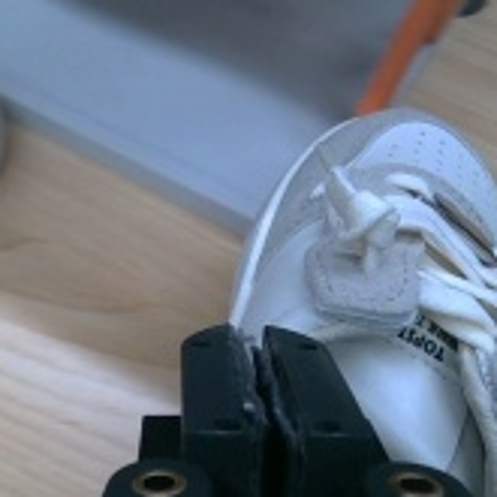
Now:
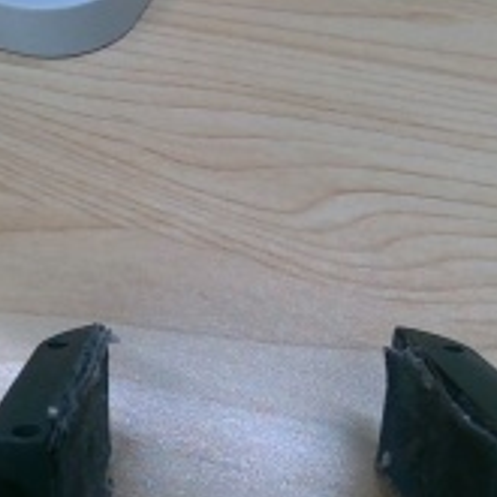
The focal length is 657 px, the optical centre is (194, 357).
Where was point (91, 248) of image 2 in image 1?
hidden
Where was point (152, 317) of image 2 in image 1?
hidden
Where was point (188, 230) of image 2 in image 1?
hidden
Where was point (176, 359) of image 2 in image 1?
hidden
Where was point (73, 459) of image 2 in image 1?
on the gripper
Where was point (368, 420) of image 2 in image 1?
out of view
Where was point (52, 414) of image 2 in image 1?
on the gripper
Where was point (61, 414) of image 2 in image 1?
on the gripper
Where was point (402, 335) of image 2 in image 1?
on the gripper
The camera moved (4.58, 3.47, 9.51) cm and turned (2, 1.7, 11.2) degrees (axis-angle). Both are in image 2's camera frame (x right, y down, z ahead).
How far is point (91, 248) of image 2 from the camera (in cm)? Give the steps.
Match in image 1: hidden, so can't triangulate
Estimated depth ≈ 13.0 cm
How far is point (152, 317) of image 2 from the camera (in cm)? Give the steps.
Match in image 1: hidden, so can't triangulate
Estimated depth ≈ 12.2 cm
